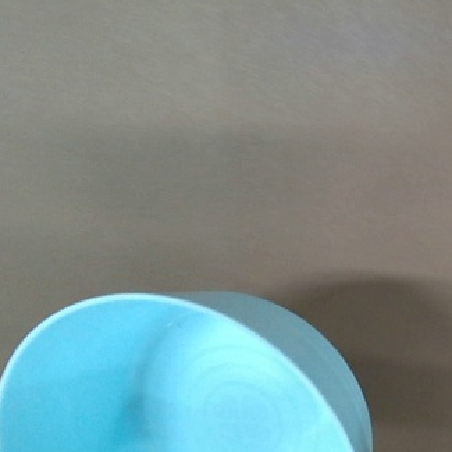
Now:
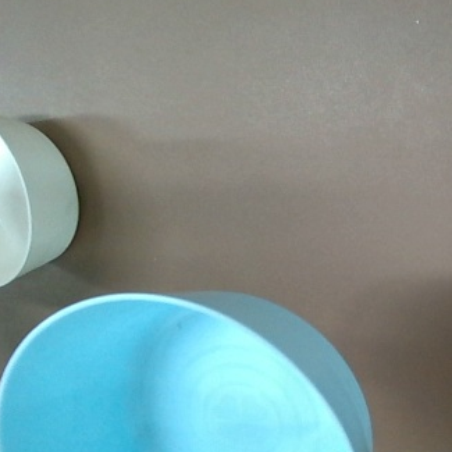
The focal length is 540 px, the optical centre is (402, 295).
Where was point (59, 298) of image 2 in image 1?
out of view
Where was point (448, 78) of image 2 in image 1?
out of view
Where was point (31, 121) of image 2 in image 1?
out of view
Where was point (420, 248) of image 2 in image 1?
out of view
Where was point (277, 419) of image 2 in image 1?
moved
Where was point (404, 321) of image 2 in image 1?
out of view
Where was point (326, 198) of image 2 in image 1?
out of view
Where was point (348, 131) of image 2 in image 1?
out of view
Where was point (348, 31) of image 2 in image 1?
out of view
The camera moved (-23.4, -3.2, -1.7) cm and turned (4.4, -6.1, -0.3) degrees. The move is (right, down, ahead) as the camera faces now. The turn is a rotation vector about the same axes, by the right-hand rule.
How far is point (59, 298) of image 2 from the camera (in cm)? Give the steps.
Match in image 1: out of view, so can't triangulate
Estimated depth ≈ 40.2 cm
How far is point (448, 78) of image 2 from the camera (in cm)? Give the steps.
Match in image 1: out of view, so can't triangulate
Estimated depth ≈ 27.2 cm
